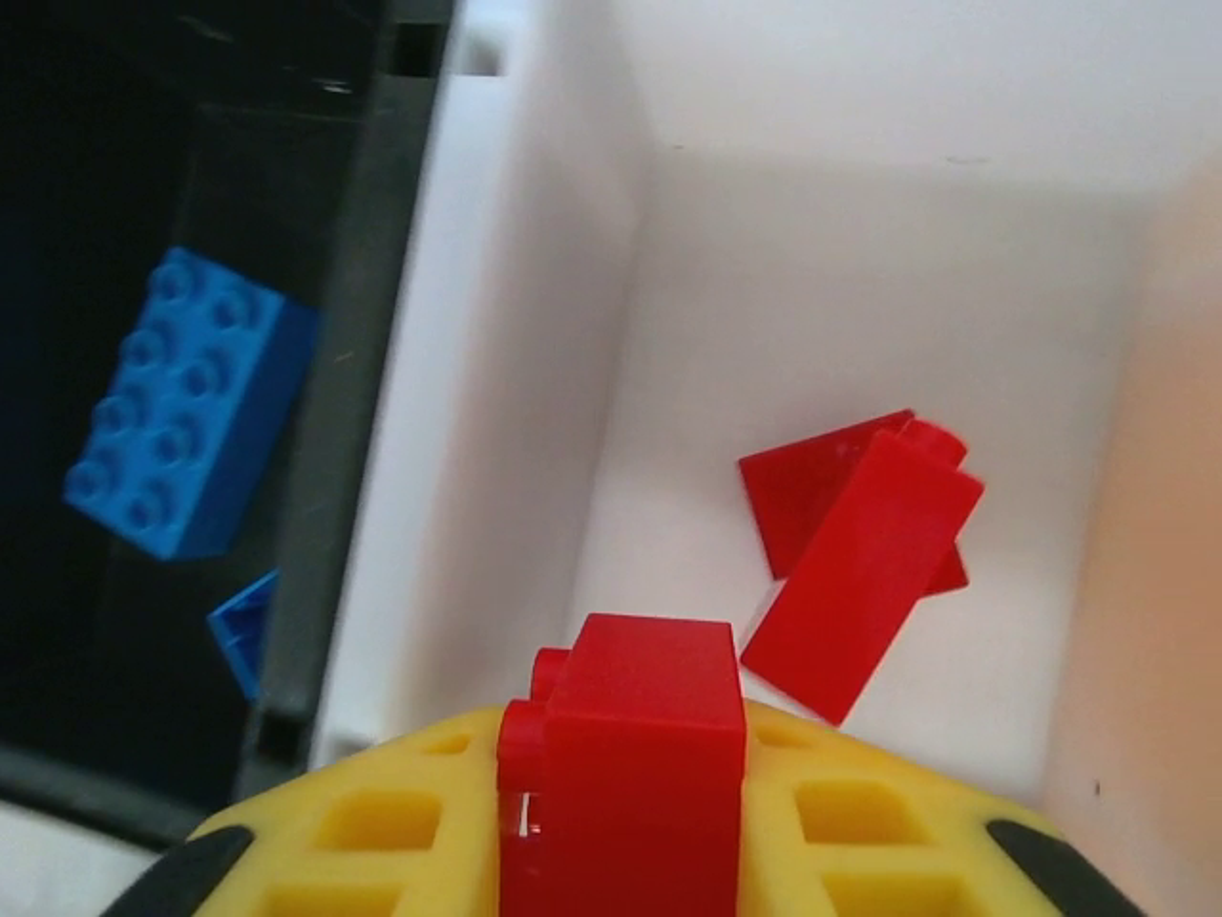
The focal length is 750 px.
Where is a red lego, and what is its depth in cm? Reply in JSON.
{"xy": [871, 558], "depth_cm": 10.3}
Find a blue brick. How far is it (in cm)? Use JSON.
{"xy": [214, 362], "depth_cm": 16.5}
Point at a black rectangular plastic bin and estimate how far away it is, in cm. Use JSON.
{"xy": [243, 132], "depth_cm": 18.8}
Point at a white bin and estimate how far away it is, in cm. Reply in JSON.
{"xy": [722, 230], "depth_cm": 16.2}
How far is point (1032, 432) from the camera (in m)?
0.148
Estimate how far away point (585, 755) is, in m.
0.068
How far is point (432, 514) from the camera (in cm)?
9.3
